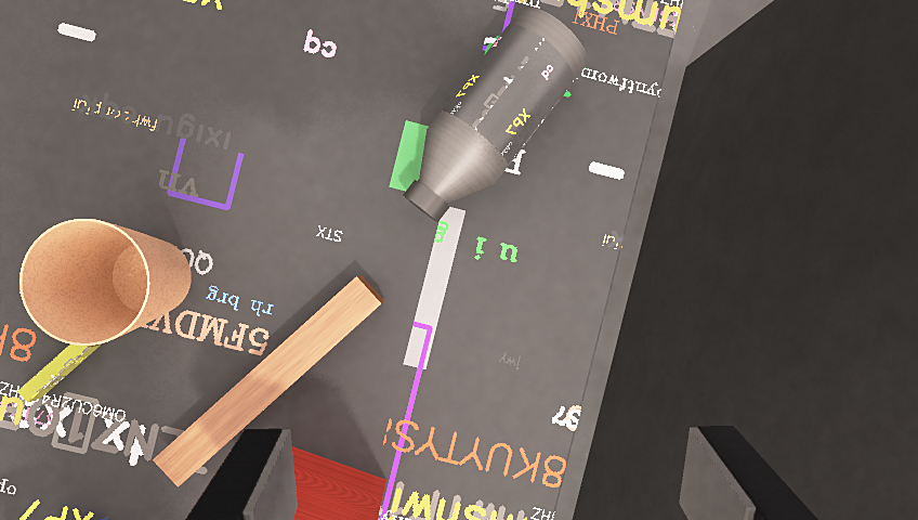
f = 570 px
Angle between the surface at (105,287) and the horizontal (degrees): 82
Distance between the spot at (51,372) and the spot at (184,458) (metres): 0.110
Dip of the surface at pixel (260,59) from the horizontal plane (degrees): 0
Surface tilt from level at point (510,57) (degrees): 24
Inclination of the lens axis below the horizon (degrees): 88
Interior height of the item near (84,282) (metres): 0.075
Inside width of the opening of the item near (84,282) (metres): 0.071
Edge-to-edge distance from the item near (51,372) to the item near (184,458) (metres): 0.087
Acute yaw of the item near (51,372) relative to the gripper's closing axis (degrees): 42
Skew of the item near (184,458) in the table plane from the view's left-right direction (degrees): 42
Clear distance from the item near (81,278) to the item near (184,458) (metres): 0.067
